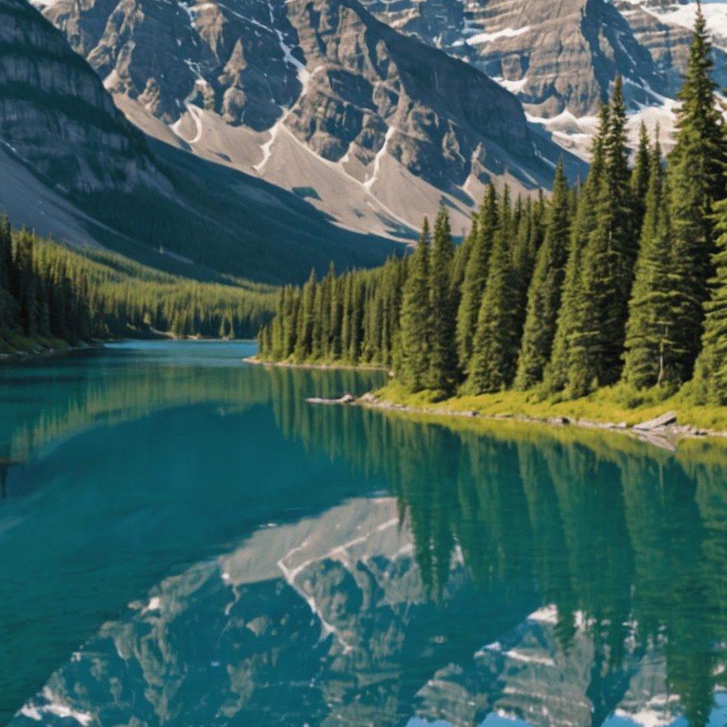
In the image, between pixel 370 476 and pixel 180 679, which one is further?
pixel 370 476

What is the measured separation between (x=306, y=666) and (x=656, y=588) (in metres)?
10.4

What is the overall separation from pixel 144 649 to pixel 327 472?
26.3m

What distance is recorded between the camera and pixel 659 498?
1417 inches

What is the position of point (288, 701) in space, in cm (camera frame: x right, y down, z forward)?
(-135, 607, 1604)

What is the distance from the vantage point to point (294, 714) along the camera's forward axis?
15.4 m

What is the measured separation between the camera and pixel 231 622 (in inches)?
802

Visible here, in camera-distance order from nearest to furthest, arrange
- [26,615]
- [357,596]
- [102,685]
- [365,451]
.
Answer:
[102,685]
[26,615]
[357,596]
[365,451]

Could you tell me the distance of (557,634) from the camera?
19796mm

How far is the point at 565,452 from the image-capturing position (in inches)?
1969

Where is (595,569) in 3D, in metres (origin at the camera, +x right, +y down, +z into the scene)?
(6.50, 5.79, 25.63)

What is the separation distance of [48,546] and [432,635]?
12157 mm

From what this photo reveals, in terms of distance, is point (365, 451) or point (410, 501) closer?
point (410, 501)

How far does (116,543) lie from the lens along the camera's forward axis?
88.3ft

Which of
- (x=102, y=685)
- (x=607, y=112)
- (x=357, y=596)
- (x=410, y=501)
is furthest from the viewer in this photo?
(x=607, y=112)

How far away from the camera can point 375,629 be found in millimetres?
20392

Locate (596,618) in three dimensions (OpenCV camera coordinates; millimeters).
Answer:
(5333, 5877, 20905)

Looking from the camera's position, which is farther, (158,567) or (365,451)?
(365,451)

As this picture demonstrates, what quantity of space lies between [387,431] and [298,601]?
133ft

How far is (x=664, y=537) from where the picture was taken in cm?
2949

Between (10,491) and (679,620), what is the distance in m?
23.7

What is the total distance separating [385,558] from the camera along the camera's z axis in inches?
1065

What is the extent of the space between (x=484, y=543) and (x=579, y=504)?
7.60 metres
